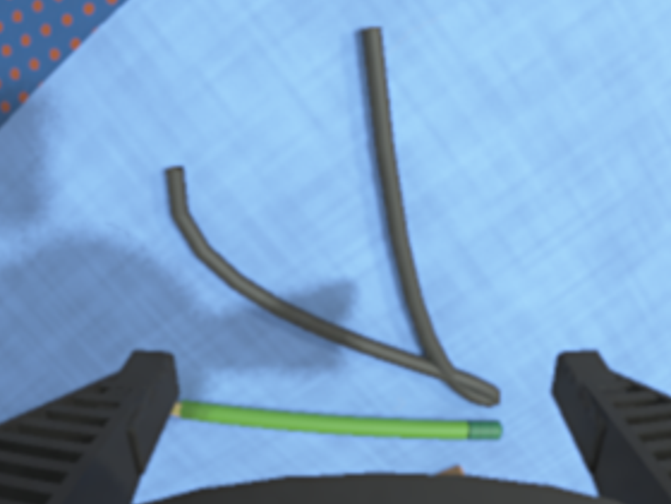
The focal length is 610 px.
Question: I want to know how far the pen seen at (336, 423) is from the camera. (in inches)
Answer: approx. 9.4 in

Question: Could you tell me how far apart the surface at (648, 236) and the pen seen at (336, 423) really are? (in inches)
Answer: approx. 5.5 in

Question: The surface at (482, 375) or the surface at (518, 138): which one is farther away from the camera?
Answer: the surface at (482, 375)

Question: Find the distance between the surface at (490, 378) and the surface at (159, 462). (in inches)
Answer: approx. 5.9 in

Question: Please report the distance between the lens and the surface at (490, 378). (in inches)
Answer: approx. 9.3 in

